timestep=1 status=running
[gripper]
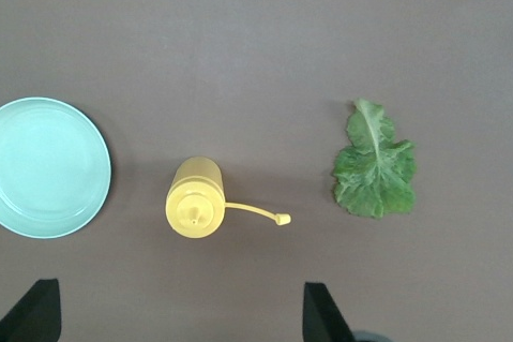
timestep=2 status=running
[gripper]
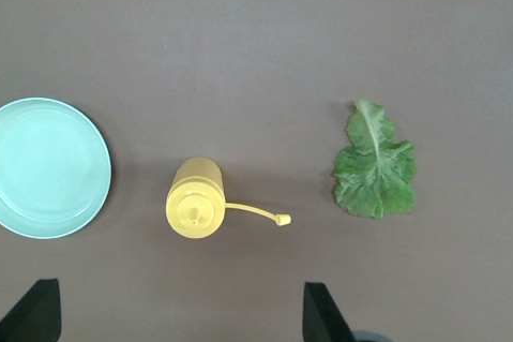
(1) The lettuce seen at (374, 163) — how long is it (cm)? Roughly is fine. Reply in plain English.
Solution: Probably 16 cm.
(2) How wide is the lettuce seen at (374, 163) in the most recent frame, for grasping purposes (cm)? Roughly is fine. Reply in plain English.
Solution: I'd estimate 11 cm.
